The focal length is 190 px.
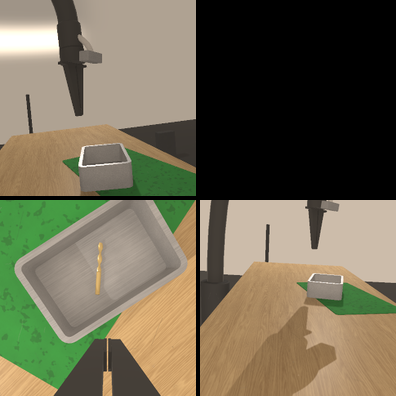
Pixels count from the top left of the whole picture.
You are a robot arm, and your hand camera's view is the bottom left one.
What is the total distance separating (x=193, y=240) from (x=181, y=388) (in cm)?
21.0

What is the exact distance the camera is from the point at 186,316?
0.27m

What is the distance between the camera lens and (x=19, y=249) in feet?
0.84

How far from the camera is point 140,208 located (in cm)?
22.7

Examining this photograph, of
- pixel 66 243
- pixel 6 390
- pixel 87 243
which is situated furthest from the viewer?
pixel 6 390

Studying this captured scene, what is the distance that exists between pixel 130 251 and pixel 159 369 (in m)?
0.17

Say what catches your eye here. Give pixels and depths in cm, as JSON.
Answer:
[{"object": "tray", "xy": [122, 266], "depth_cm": 25.5}]

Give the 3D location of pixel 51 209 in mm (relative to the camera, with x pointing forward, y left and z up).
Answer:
(252, 59, 114)

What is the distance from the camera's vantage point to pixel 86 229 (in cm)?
22.8

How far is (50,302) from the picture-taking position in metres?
0.24

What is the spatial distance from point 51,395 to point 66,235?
0.711 feet

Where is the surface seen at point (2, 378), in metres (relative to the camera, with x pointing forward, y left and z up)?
(0.272, 0.132, -0.112)

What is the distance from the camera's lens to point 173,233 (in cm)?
25.6

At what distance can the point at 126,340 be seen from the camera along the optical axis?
269 millimetres

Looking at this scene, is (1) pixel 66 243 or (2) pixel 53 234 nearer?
(1) pixel 66 243

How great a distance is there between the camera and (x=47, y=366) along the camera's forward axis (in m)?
0.27

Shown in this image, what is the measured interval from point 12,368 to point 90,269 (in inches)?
6.80
